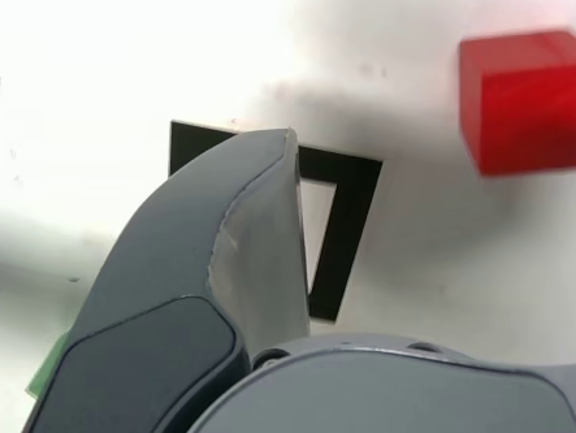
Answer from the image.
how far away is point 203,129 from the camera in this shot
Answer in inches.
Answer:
8.9
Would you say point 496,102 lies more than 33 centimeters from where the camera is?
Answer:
No.
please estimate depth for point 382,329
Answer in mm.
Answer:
288
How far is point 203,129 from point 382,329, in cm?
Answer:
15.0
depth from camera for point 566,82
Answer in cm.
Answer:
16.0
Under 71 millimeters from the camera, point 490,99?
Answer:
No.
